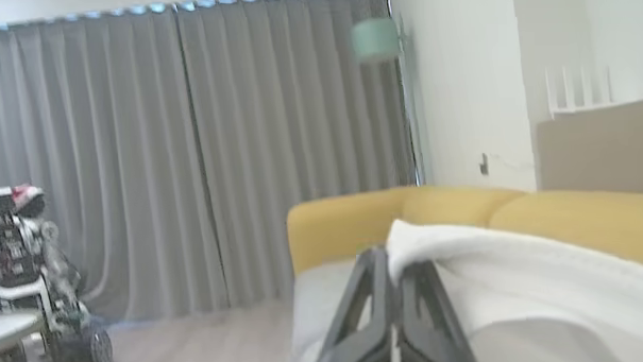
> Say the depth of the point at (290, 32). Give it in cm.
About 360.7 centimeters.
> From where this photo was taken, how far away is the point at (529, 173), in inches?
About 74.9 inches.
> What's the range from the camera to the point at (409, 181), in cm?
About 364.2 centimeters.
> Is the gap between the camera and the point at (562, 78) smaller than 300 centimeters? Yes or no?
Yes.
